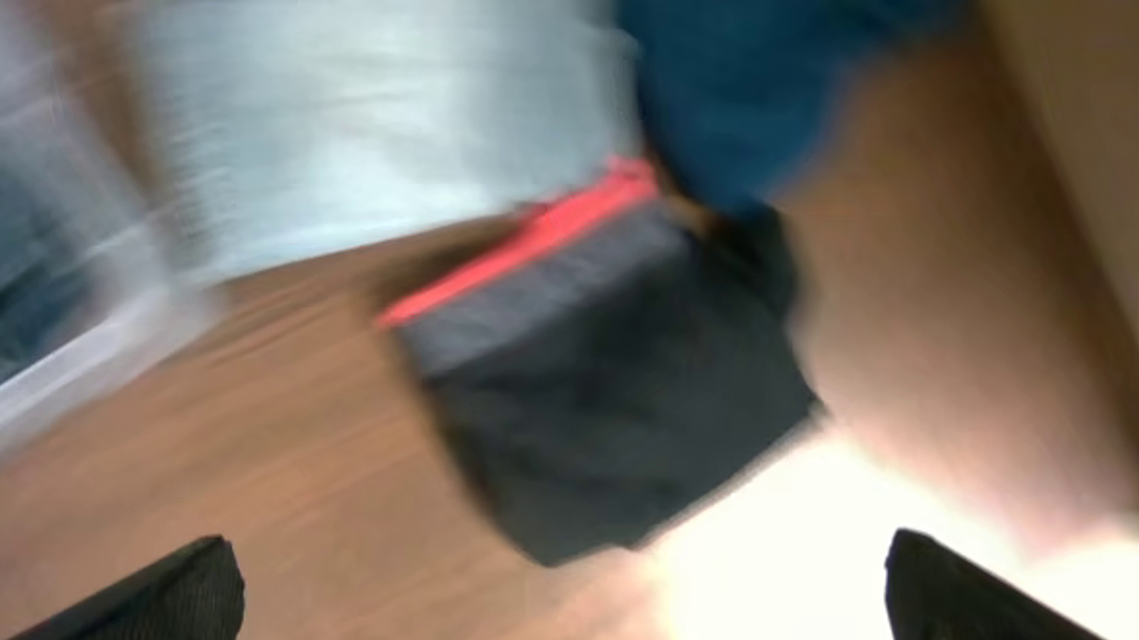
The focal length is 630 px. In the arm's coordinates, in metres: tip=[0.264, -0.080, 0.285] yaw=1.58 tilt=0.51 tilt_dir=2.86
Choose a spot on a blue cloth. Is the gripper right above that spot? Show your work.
Blue cloth: at (759, 76)
Spot straight below the gripper: (467, 431)
Offset right in the picture: about 0.180 m
Offset up in the picture: about 0.223 m
Picture right, in the arm's axes = (cos(yaw), sin(yaw)) = (cos(1.58), sin(1.58)) = (-0.009, 1.000)
Picture up, in the arm's axes = (-sin(yaw), cos(yaw)) = (-1.000, -0.009)
Move = offset right * picture right + offset up * picture up = 0.180 * (-0.009, 1.000) + 0.223 * (-1.000, -0.009) = (-0.225, 0.178) m
New position = tip + move = (0.264, -0.080) + (-0.225, 0.178) = (0.039, 0.098) m
Length of the move = sqrt((-0.225)^2 + 0.178^2) = 0.287 m
Lined up (within 0.02 m)? 0.287 >= 0.02, so no
